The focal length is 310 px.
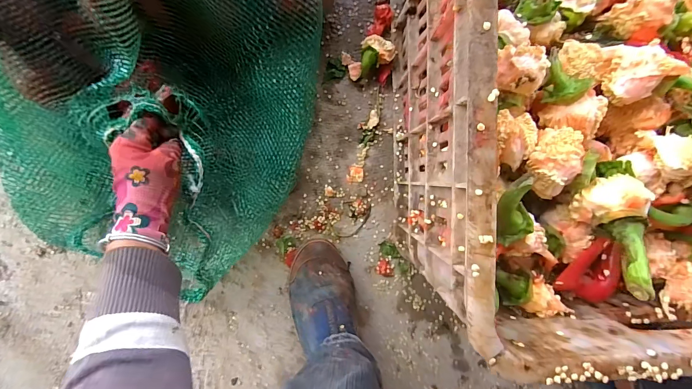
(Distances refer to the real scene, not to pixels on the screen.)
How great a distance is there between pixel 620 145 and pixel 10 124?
676 mm

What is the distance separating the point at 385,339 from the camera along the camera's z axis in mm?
480

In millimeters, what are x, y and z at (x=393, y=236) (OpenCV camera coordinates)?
(70, 63, 470)

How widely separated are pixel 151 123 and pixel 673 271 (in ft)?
1.64

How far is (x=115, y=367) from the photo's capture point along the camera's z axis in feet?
0.72

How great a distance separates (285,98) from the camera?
408 mm

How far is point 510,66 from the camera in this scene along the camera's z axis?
0.24 metres

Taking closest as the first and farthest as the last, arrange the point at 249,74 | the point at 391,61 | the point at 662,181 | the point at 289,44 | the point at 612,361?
the point at 612,361, the point at 662,181, the point at 289,44, the point at 249,74, the point at 391,61

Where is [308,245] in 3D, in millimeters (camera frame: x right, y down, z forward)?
(-53, 72, 441)

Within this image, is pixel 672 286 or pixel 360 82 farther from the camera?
pixel 360 82

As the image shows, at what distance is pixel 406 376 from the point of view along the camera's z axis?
482mm

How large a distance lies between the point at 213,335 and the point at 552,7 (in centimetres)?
58.5

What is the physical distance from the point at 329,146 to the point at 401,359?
34.3 cm

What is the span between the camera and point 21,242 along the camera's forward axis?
496 mm

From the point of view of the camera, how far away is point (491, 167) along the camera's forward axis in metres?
0.19

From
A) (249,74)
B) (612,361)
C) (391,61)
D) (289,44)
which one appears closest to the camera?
(612,361)

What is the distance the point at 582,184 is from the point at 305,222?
33.9cm

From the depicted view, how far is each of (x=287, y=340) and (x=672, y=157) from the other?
47.9cm

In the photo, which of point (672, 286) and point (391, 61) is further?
point (391, 61)

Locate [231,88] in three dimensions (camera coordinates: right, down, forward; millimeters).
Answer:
(-157, -146, 431)

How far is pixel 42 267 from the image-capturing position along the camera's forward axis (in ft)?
1.63

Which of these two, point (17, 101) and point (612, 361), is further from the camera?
point (17, 101)

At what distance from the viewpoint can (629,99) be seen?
0.815 ft
